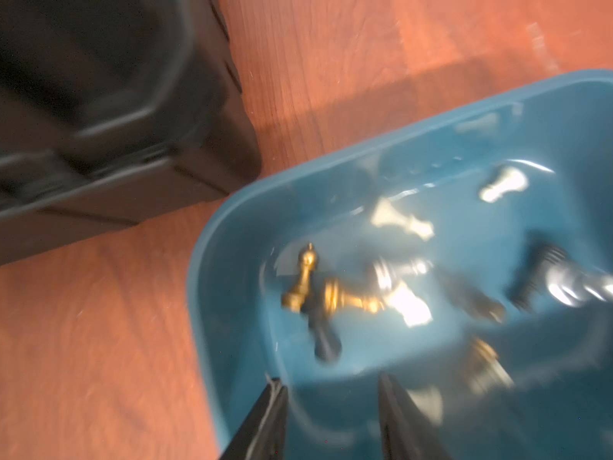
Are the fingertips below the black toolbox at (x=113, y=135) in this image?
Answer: Yes.
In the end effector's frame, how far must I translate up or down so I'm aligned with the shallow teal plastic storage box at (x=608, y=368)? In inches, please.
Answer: 2.1 inches down.
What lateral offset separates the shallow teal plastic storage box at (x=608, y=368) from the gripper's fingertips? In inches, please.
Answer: 6.6 inches right.
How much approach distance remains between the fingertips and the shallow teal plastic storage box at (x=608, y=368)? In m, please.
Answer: About 0.044 metres.
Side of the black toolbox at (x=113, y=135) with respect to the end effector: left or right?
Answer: Left.
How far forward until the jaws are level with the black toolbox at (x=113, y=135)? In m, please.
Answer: About 0.029 metres.
